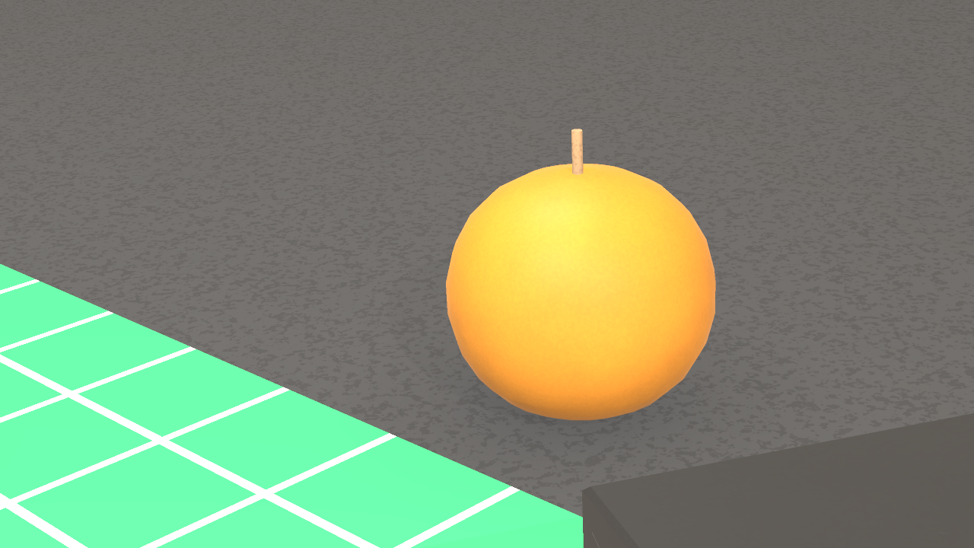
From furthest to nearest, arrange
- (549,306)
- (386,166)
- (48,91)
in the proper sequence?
(48,91), (386,166), (549,306)

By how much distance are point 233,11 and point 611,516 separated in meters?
0.71

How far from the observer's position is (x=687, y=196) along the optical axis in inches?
21.20

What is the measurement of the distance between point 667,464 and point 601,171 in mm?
69

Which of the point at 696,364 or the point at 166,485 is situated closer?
the point at 166,485

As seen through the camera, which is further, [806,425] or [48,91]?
[48,91]

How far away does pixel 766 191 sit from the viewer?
540mm

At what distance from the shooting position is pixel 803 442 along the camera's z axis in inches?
14.54

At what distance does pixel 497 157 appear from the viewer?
1.935 feet

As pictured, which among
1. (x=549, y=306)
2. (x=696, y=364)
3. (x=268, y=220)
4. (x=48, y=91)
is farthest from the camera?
(x=48, y=91)

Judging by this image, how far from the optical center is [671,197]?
0.37 metres

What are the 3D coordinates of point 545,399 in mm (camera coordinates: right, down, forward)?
(13, 28, 365)

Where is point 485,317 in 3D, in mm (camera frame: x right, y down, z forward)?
(0, 10, 361)

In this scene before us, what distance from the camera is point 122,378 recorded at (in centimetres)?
41.8

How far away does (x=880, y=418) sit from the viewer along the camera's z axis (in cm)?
37.9

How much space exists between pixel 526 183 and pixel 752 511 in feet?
0.63

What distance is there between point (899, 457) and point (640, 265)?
0.16 metres

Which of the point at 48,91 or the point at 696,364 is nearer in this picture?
the point at 696,364

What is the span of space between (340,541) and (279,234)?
0.20 meters

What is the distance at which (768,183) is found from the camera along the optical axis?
54.9 centimetres

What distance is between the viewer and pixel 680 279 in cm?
35.9

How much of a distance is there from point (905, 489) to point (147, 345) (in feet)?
0.94

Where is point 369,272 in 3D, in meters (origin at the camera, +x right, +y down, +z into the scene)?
(-0.035, -0.001, 0.485)
